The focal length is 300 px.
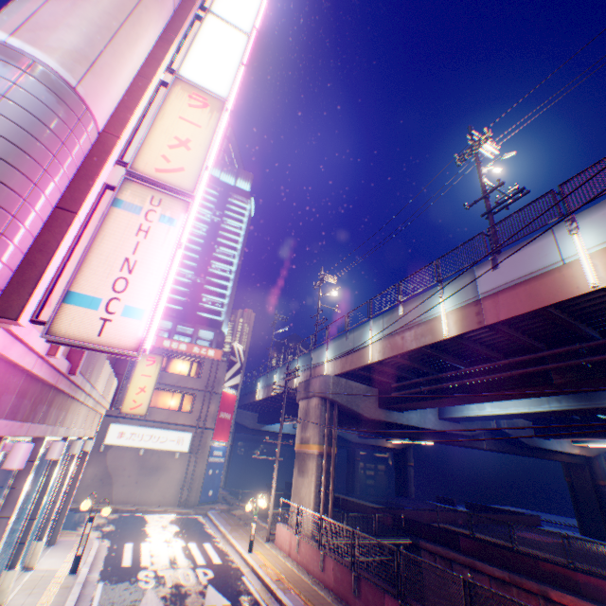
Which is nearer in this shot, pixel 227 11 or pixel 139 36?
pixel 139 36

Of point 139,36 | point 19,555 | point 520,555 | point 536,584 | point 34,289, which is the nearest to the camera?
point 34,289

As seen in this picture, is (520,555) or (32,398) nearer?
(32,398)

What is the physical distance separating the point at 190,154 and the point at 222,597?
46.1 feet

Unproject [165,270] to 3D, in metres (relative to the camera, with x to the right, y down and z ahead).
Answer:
(-2.58, -0.61, 5.68)

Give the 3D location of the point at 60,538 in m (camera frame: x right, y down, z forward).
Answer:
(-11.02, 10.67, 13.74)

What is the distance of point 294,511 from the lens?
18.3 metres

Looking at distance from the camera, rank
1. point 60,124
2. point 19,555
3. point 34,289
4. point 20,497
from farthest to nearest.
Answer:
point 19,555, point 20,497, point 60,124, point 34,289

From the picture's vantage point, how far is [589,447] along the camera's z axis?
29047mm

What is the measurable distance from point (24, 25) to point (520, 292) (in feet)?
43.6

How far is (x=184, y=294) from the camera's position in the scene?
5809 centimetres

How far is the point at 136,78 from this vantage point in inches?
236

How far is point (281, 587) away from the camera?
36.8ft

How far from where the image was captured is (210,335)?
57406mm

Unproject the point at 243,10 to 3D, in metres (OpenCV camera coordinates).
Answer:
(-1.95, -9.63, 9.98)

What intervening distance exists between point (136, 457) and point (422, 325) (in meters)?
23.3

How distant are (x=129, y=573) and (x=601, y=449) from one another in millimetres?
40610

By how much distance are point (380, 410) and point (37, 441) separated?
17.7m

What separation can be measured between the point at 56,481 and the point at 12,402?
30.8 ft

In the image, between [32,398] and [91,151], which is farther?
[32,398]

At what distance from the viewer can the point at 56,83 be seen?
4.35 metres

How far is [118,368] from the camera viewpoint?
53.4ft

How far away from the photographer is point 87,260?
5152mm
